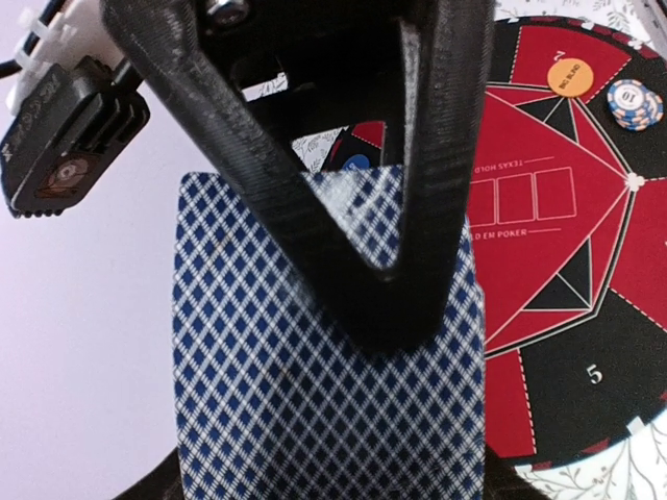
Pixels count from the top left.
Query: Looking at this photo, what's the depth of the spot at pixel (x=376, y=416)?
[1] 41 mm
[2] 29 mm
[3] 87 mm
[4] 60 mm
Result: 4
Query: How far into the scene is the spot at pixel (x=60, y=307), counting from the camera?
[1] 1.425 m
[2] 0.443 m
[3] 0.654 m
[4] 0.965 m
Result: 2
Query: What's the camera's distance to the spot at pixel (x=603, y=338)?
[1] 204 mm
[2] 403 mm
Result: 1
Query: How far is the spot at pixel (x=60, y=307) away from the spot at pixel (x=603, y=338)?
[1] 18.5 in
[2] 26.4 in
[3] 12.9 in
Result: 2
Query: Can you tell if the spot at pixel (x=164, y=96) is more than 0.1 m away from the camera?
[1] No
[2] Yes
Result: 1
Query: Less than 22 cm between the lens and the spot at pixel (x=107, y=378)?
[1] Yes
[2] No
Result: 2
